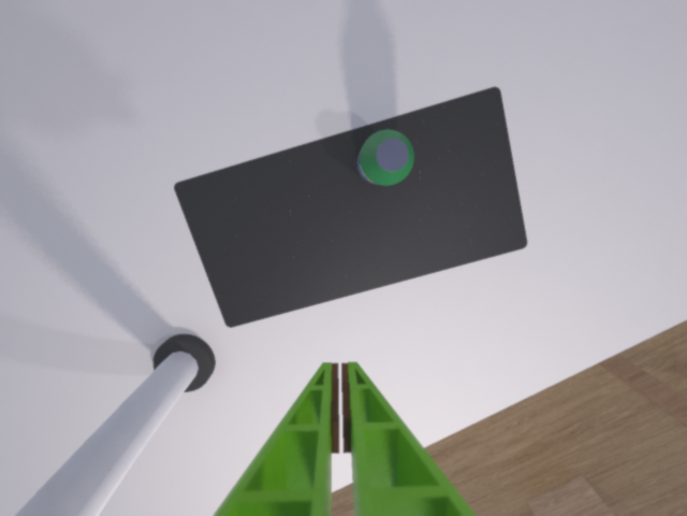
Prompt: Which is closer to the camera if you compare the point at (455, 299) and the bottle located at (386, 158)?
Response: bottle located at (386, 158)

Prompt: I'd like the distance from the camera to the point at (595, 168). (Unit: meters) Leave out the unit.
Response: 0.495

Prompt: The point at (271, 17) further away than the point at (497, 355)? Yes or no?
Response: No.

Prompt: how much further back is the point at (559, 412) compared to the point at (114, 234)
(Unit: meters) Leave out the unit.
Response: 1.098

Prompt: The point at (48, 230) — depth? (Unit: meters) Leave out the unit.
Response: 0.519

